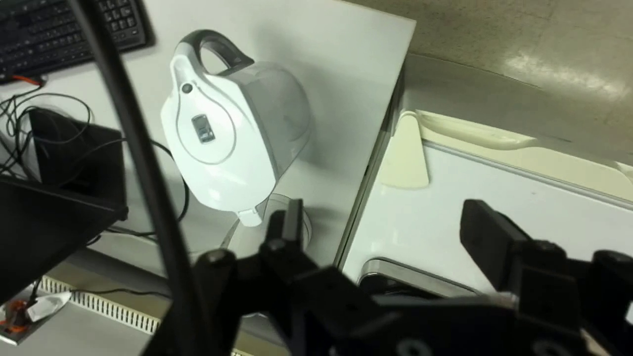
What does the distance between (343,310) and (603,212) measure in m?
0.582

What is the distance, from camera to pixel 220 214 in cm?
94.9

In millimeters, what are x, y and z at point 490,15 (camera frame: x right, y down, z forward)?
(582, -553, 1219)

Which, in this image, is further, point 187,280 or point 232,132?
point 232,132

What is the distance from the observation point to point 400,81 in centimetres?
71.6

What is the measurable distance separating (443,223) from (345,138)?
0.809 ft

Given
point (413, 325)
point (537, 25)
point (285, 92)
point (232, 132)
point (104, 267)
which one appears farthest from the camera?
point (537, 25)

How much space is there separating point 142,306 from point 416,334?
101.9 cm

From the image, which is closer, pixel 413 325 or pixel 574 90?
pixel 413 325

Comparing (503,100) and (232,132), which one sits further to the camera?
(503,100)

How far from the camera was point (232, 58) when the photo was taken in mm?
583

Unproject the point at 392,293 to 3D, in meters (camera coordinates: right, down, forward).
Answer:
(0.125, 0.188, 0.599)

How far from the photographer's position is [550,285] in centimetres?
9.4

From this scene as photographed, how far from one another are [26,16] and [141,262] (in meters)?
0.692

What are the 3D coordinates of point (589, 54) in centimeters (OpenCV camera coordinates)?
(89.4, -41.3, 119.5)

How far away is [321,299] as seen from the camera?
89 millimetres

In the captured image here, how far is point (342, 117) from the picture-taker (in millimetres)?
694

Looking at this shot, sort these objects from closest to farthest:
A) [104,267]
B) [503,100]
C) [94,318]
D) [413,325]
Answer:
[413,325]
[503,100]
[94,318]
[104,267]

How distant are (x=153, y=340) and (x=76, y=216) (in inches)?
31.14

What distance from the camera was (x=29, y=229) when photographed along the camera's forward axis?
0.684m

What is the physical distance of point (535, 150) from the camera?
0.504 metres

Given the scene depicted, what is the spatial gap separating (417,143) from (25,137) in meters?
0.964

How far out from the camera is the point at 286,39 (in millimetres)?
658
